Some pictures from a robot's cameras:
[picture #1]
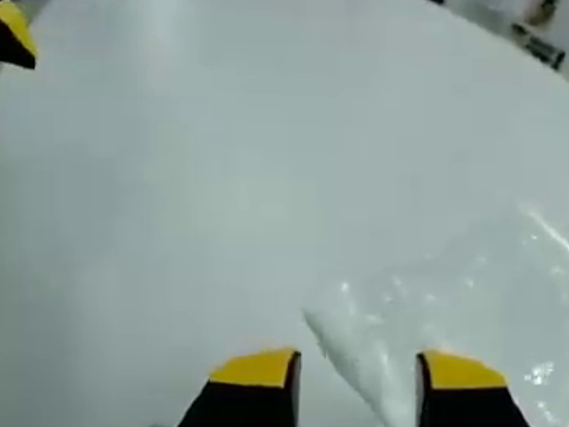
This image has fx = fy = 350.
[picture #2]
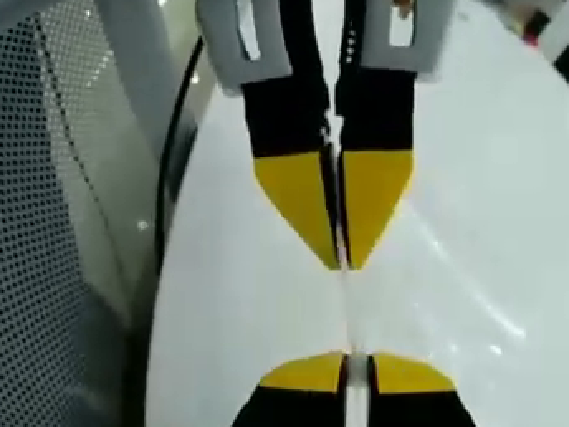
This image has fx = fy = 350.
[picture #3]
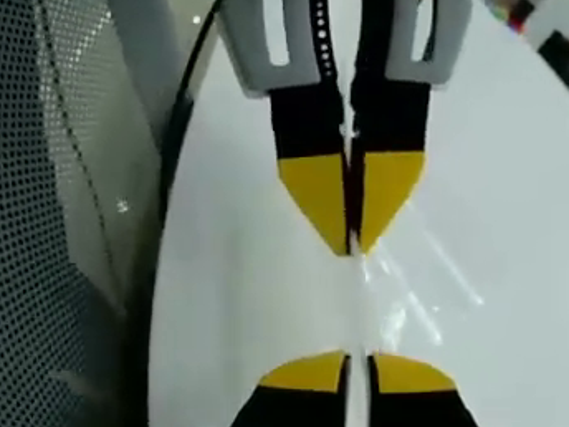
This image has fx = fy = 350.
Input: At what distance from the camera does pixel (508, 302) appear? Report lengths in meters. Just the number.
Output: 0.251
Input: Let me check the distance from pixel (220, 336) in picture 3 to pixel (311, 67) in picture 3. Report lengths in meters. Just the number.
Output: 0.137
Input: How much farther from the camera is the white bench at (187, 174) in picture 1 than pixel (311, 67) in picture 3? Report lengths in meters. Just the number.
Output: 0.114
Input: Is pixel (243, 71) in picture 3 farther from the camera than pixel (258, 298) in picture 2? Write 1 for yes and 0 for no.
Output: 0
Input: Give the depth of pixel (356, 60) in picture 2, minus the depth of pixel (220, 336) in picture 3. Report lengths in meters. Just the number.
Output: -0.080
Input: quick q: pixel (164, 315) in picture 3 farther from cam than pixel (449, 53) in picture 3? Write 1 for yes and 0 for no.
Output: 1
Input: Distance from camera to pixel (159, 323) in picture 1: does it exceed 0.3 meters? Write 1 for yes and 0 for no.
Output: 0
